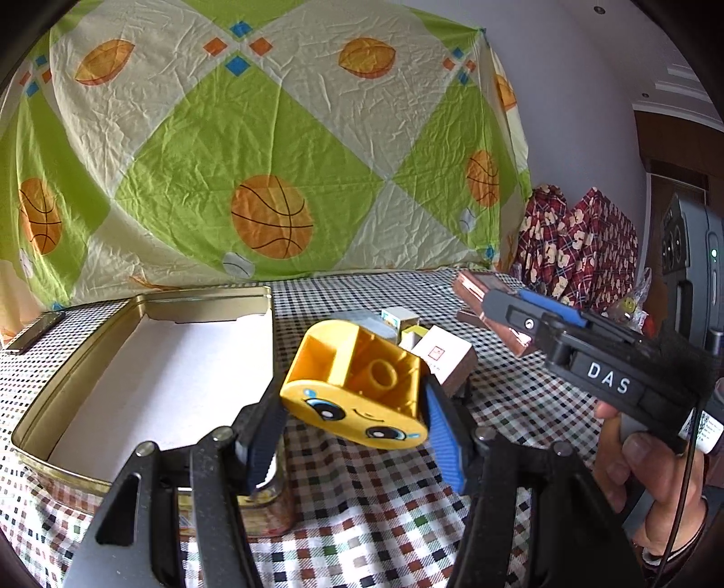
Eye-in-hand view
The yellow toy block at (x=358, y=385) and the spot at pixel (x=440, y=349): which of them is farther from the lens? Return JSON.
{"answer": "spot at pixel (x=440, y=349)"}
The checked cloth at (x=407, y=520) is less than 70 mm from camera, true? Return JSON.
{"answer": false}
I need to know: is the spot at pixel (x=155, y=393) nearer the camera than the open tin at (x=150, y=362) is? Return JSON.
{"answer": true}
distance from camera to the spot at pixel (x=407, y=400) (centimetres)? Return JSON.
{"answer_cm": 9.9}
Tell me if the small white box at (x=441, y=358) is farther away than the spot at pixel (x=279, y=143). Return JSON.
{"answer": false}
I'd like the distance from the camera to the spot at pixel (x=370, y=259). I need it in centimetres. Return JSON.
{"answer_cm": 59.1}
